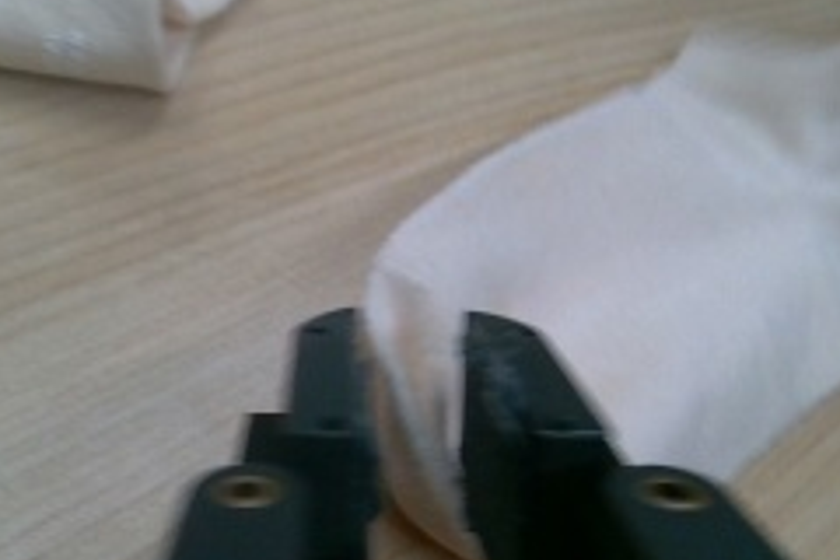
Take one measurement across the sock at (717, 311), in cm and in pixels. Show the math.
Actual size ≈ 8.0 cm
Endpoints: (598, 106), (785, 427)
Apparent size = √((785 - 598)² + (427 - 106)²) = 371 px
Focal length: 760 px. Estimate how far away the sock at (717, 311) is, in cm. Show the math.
Depth = focal length × actual size / apparent size = 760 × 8.0 / 371 = 16.4 cm
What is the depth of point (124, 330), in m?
0.12
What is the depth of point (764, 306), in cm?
15.7
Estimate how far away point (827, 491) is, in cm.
15.0
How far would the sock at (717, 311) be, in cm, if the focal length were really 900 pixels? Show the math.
Depth = focal length × actual size / apparent size = 900 × 8.0 / 371 = 19.4 cm
